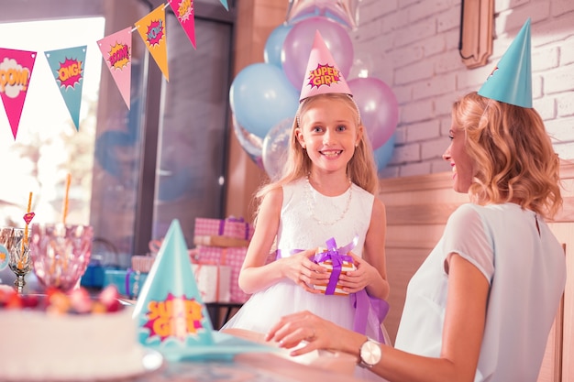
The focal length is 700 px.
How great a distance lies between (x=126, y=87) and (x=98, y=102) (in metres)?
1.45

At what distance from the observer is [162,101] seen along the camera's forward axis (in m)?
4.41

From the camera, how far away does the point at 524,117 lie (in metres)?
1.47

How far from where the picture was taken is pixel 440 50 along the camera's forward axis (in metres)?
3.20

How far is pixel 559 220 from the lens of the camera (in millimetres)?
2389

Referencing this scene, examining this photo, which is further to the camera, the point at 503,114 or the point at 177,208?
the point at 177,208

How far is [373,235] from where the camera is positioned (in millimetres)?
2252

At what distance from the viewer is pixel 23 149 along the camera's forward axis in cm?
379

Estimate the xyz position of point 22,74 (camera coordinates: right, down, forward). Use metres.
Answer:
(-0.94, -0.41, 2.47)

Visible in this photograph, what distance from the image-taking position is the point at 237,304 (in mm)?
3383

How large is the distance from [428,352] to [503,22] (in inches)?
74.8

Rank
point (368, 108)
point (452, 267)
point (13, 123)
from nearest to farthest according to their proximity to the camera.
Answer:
point (452, 267) → point (13, 123) → point (368, 108)

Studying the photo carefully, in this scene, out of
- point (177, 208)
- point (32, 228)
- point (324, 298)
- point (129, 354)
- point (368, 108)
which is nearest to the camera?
point (129, 354)

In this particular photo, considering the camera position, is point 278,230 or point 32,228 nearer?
point 32,228

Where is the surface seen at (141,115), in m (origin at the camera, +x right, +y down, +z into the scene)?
(-0.90, -0.46, 4.32)

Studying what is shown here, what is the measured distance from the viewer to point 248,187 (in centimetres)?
430

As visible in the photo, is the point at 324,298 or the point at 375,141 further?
the point at 375,141

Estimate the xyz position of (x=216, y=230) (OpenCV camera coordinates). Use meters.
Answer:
(-0.36, 0.20, 3.63)

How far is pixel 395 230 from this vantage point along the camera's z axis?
321 centimetres

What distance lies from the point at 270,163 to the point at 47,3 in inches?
67.6

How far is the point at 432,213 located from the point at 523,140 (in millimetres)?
1546

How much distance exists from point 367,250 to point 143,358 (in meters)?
1.57

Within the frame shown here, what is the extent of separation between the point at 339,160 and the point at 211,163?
8.19ft
